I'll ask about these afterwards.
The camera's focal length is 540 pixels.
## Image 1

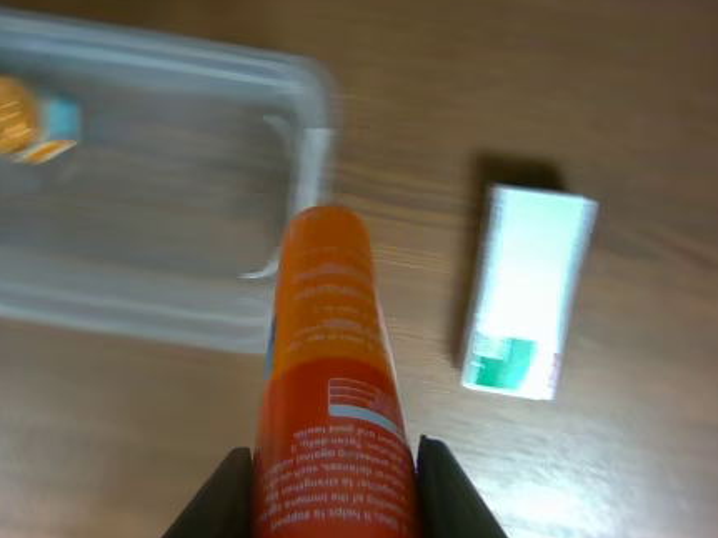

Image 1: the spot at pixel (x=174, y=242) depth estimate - 33.8 cm
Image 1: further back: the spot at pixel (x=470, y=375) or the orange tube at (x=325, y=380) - the spot at pixel (x=470, y=375)
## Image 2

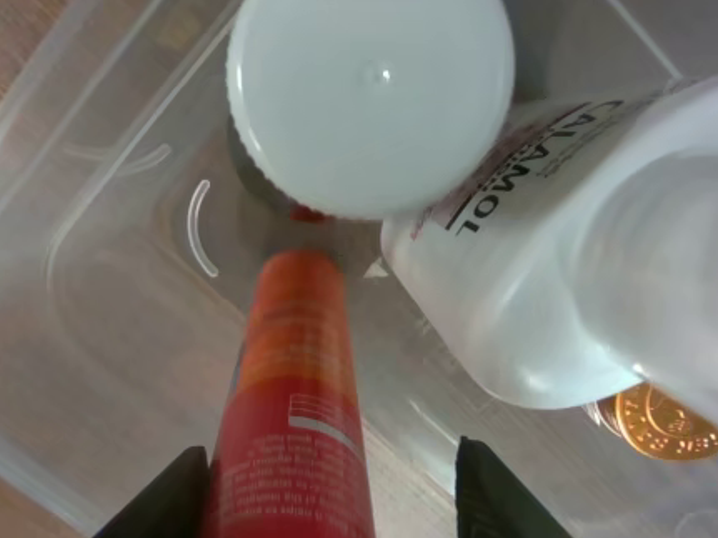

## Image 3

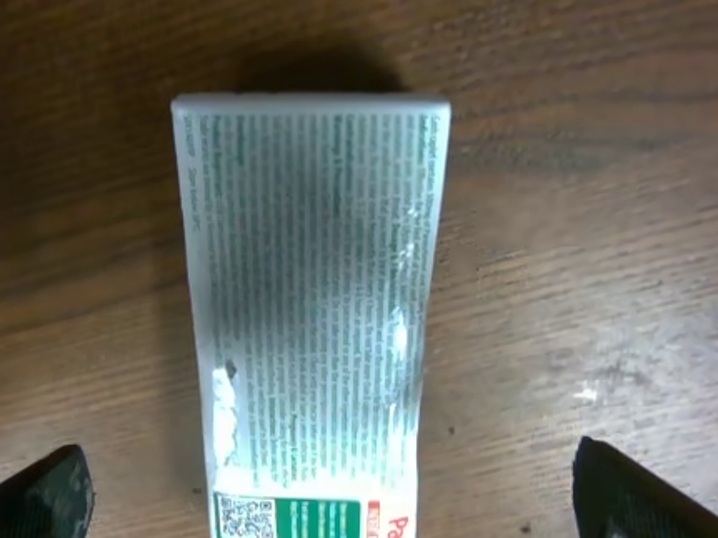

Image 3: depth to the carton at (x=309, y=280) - 10.5 cm
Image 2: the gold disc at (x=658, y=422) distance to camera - 14.0 cm
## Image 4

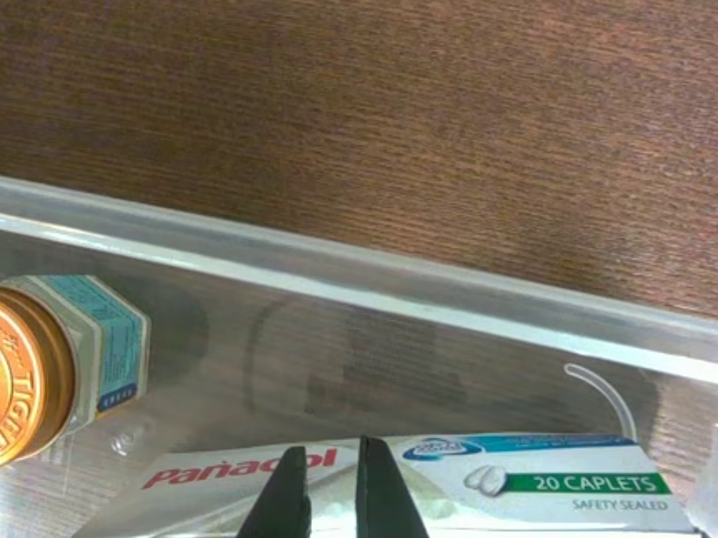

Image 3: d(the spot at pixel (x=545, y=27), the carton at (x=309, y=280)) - 7.8 cm
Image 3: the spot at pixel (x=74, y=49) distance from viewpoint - 11.9 cm
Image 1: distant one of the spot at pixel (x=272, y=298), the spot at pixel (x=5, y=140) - the spot at pixel (x=272, y=298)
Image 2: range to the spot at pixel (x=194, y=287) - 17.7 cm
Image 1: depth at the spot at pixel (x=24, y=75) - 31.8 cm
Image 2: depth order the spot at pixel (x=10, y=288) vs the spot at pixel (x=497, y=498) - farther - the spot at pixel (x=10, y=288)
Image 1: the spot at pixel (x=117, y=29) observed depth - 31.7 cm
